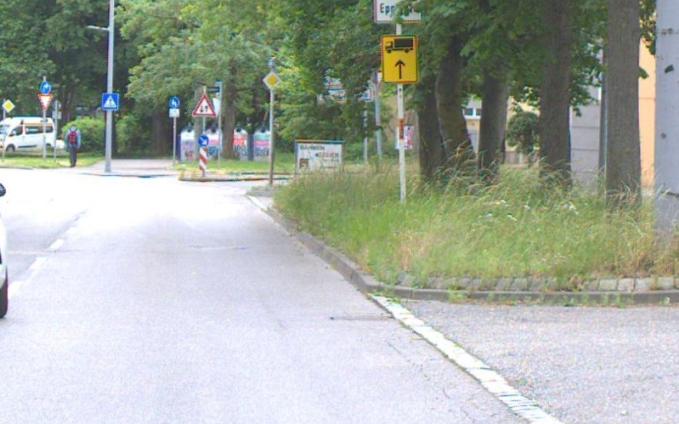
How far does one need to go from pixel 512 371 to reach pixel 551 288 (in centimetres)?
734

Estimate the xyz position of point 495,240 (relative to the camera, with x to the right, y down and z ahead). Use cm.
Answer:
(150, 27, 2816)

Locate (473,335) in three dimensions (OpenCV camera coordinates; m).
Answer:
(1.01, 0.93, 22.12)

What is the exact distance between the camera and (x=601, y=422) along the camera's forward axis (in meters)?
15.7

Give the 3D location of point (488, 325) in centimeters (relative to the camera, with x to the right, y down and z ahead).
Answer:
(119, 90, 2347)

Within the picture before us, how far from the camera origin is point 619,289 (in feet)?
85.4

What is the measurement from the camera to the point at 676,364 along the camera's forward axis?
18987 mm

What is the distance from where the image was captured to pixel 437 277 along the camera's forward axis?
27.4m

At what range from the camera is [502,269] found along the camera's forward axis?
88.5 feet

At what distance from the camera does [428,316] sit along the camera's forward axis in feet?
80.3

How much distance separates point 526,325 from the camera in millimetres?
23271

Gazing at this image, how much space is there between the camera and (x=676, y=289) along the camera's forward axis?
2585 centimetres

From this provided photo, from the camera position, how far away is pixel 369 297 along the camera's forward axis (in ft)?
90.2
